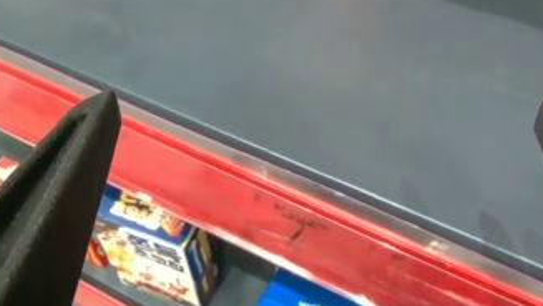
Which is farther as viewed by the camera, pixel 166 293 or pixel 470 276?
pixel 166 293

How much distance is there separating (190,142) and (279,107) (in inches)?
1.74

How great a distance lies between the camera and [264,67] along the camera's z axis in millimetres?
267

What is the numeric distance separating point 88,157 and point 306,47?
7.34 inches

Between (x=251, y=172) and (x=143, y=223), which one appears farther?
(x=143, y=223)

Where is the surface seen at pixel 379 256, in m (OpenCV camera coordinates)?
(0.044, 0.042, 0.220)

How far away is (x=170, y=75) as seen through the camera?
0.266m

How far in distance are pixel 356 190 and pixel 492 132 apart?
7.0 cm

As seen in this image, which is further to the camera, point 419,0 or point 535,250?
point 419,0

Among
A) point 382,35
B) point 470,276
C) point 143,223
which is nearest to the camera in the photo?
point 470,276

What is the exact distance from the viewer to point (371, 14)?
288mm

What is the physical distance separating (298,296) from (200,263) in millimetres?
113

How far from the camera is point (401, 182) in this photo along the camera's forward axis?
0.744 ft

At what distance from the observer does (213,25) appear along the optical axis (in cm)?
28.6

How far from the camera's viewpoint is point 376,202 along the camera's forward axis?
22.2 cm

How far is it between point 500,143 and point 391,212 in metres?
0.062

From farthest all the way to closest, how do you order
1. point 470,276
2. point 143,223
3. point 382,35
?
1. point 143,223
2. point 382,35
3. point 470,276

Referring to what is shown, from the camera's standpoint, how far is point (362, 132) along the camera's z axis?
0.242 meters

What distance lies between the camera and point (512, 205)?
0.218 meters

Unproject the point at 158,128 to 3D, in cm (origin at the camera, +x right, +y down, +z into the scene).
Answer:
(-5.1, -1.1, 24.8)

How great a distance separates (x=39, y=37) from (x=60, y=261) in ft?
0.739

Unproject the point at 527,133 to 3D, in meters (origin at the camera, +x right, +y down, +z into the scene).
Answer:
(0.115, -0.009, 0.238)

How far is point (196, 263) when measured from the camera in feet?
1.718
